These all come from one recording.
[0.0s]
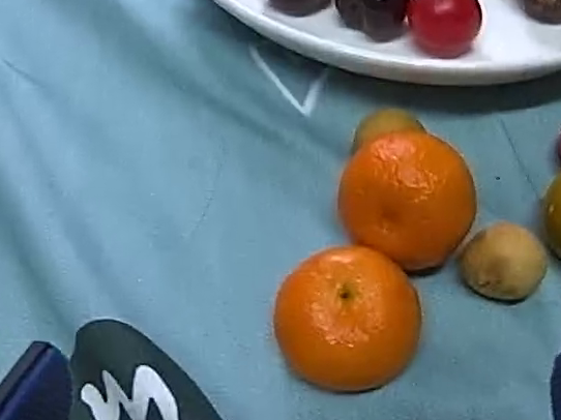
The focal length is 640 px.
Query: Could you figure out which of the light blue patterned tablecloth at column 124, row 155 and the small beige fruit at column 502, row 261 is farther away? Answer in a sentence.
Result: Between the light blue patterned tablecloth at column 124, row 155 and the small beige fruit at column 502, row 261, the object deeper in the scene is the light blue patterned tablecloth.
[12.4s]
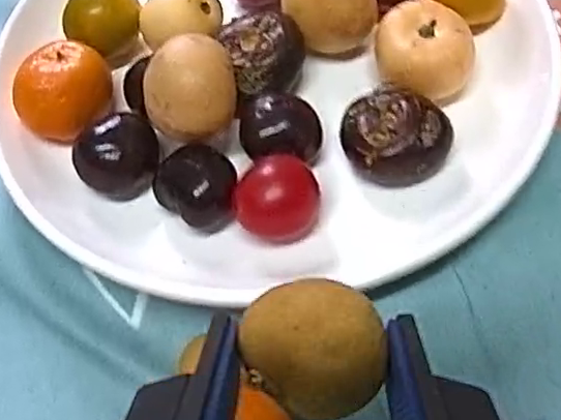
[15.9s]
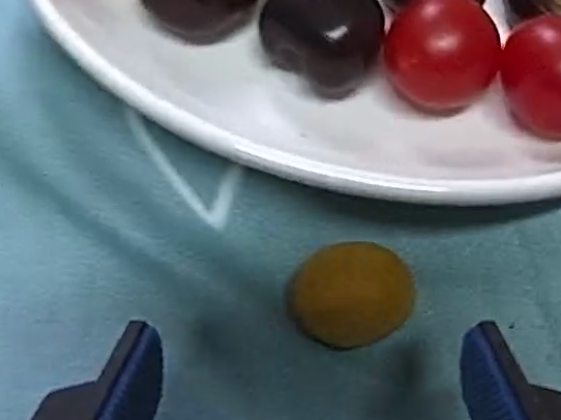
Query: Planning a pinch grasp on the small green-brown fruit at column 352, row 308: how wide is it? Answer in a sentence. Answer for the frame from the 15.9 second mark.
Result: The width of the small green-brown fruit at column 352, row 308 is 2.9 centimeters.
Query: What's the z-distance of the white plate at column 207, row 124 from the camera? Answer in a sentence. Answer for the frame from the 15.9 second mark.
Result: From the look of it, the white plate at column 207, row 124 is 13.4 centimeters from the camera.
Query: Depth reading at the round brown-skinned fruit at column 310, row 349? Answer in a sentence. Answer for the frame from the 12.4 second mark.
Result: The distance from the camera to the round brown-skinned fruit at column 310, row 349 comes out to 10.8 centimeters.
